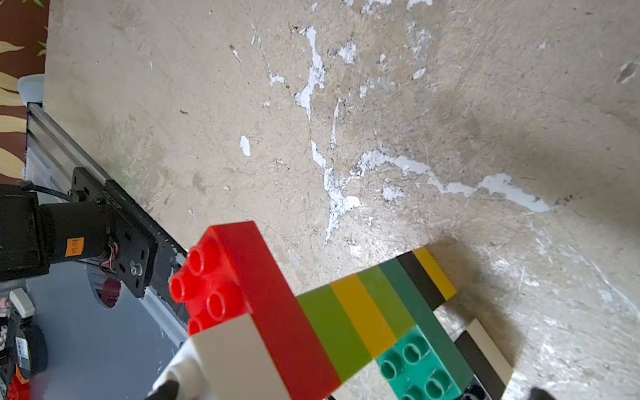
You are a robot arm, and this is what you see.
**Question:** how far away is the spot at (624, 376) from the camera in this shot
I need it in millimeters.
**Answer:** Somewhere near 158 mm.

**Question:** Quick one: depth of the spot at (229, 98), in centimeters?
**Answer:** Its depth is about 32 cm.

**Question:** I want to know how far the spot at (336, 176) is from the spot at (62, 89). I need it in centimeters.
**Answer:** Just about 49 cm.

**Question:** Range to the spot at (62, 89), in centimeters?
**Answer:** About 54 cm.

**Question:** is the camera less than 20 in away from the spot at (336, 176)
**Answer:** Yes

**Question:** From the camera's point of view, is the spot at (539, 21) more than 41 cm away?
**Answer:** No

